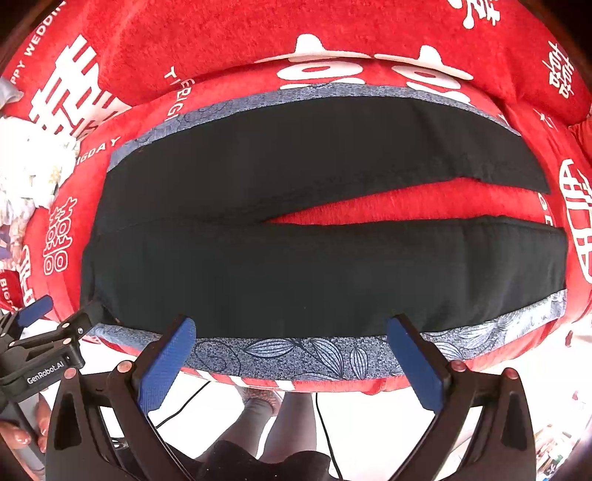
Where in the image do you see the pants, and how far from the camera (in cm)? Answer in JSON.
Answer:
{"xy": [259, 266], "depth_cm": 19.9}

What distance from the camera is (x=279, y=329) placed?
0.665 ft

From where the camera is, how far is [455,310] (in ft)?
0.56

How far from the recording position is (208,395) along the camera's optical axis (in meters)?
0.69

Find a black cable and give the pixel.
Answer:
[326,426]

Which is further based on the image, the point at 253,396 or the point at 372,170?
the point at 253,396

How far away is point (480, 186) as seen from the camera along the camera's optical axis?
198mm

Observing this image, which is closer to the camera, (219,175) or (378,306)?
(378,306)

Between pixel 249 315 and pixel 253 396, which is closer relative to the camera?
pixel 249 315

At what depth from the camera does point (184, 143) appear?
0.865 feet

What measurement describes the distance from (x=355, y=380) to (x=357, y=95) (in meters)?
0.35

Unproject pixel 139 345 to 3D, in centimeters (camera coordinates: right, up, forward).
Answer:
(-18.9, -11.7, 22.2)

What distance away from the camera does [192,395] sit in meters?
0.70

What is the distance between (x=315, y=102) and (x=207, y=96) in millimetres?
202

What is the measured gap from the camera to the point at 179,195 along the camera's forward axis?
9.52 inches

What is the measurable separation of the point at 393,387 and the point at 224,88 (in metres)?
0.50

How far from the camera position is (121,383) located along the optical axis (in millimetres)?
53

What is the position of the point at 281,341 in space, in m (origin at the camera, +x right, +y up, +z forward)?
(-0.009, -0.085, 0.204)

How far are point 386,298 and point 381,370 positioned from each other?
0.08 meters
